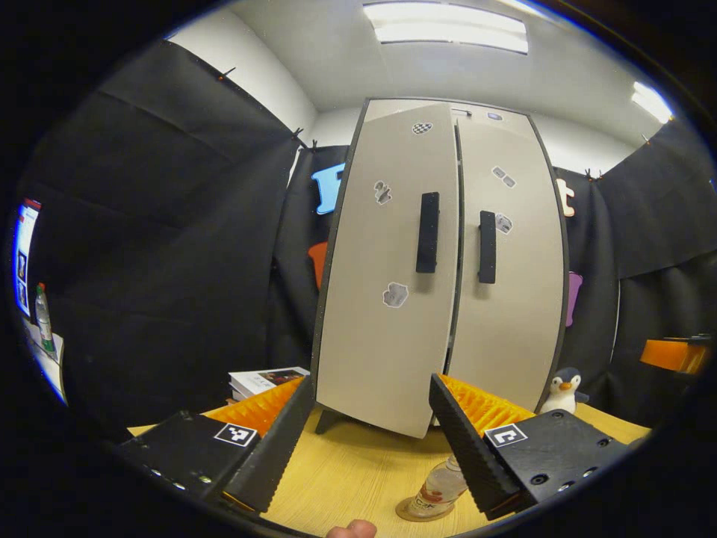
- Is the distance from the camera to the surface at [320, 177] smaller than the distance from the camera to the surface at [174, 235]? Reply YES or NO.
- NO
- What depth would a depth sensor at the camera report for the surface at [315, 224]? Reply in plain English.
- Measured from the camera, the surface at [315, 224] is 122.3 centimetres away.
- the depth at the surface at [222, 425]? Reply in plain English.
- The surface at [222, 425] appears at a camera distance of 6.8 centimetres.
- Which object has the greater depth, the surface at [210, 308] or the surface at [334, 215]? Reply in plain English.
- Checking the surface at [210, 308] against the surface at [334, 215], the farther from the camera turns out to be the surface at [210, 308].
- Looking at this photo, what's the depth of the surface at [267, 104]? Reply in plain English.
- The surface at [267, 104] appears at a camera distance of 126.1 centimetres.
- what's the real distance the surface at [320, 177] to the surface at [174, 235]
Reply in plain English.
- The Euclidean distance from the surface at [320, 177] to the surface at [174, 235] measures 85.6 centimetres.
